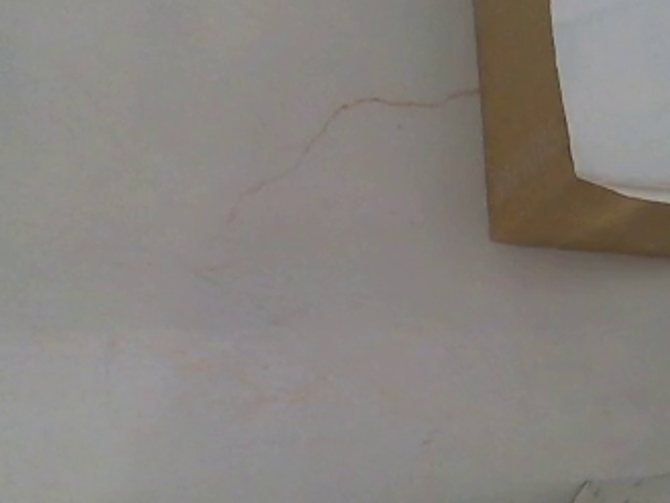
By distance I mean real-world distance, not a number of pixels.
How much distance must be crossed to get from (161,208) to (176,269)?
0.89 inches

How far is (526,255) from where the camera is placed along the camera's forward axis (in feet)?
1.02

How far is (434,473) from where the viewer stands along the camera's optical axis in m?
0.27

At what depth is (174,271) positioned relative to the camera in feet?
0.89

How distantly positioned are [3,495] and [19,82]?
0.14m

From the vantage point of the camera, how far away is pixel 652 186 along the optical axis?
284 millimetres

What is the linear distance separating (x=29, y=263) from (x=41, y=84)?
6.6cm

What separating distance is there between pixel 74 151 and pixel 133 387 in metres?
0.09

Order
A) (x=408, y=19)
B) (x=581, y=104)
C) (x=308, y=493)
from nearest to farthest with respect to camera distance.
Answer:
(x=308, y=493)
(x=581, y=104)
(x=408, y=19)

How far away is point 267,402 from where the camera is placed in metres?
0.27

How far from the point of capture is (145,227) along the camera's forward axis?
0.27 m

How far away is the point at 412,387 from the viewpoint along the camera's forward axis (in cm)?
28.0

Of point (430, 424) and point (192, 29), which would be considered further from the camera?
point (192, 29)

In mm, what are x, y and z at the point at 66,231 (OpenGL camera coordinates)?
(-90, 7, -266)

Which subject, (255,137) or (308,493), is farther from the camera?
(255,137)

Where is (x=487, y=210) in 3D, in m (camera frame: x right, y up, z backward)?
(0.058, 0.015, -0.313)

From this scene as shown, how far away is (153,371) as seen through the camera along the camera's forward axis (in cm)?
25.8

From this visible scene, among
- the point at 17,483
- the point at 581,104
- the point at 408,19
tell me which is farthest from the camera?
the point at 408,19

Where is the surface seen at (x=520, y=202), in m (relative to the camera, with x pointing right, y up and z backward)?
(0.065, 0.017, -0.290)

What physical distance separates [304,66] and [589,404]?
6.53 inches

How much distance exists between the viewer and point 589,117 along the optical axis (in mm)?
279

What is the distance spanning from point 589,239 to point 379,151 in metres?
0.08
